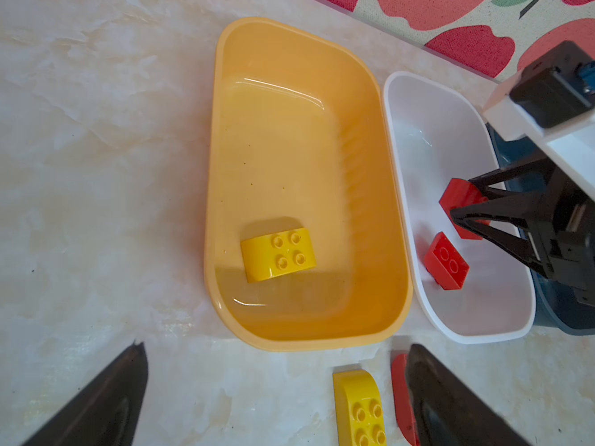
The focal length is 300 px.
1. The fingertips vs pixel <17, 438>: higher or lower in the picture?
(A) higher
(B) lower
(A)
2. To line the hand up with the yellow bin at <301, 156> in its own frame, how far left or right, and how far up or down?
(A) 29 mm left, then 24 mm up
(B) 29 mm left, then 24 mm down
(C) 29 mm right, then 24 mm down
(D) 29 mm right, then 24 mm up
(C)
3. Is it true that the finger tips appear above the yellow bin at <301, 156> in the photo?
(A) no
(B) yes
(A)
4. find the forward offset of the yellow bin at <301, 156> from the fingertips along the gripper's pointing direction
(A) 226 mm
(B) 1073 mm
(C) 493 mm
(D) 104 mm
(A)
